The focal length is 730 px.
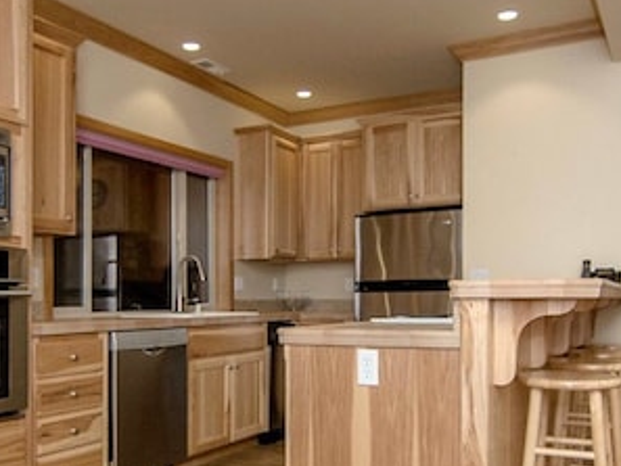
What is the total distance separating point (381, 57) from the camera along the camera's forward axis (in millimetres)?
4984

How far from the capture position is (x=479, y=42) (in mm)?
4713

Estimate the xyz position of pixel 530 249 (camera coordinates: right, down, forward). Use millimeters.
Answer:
(1354, 109, 4575)

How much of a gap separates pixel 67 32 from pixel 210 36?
0.95 metres

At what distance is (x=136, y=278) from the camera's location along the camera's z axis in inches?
189

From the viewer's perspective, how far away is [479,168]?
15.6ft

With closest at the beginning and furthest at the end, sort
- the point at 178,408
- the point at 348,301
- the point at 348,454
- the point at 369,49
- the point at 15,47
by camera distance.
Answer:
the point at 348,454 → the point at 15,47 → the point at 178,408 → the point at 369,49 → the point at 348,301

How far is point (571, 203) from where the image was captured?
4480 mm

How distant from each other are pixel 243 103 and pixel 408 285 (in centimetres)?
197

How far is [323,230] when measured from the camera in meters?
5.95

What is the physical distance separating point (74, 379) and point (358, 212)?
3.09 m

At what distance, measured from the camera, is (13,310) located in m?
2.87

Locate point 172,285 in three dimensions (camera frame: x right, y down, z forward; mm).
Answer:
(-1005, 381, 5200)

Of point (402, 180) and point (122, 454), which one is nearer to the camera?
point (122, 454)

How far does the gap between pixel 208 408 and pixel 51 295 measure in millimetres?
1086

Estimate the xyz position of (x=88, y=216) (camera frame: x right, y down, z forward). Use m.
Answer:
(-1.36, -0.10, 4.37)

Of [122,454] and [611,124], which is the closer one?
[122,454]

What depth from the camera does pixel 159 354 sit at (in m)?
3.75

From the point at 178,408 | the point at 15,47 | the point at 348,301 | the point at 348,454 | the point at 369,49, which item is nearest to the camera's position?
the point at 348,454

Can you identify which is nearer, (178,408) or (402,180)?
(178,408)

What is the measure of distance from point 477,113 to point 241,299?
2264mm

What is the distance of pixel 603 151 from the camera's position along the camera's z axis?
14.5 ft

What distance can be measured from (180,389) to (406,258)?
6.51 ft
